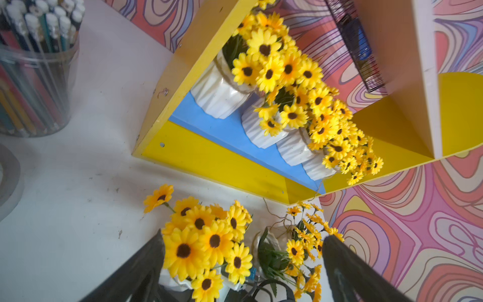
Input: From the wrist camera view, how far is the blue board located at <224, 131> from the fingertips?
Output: ~22.3 cm.
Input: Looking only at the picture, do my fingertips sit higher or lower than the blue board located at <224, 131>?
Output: Lower.
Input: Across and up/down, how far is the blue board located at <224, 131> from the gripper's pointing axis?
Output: 3.3 cm left, 2.3 cm down.
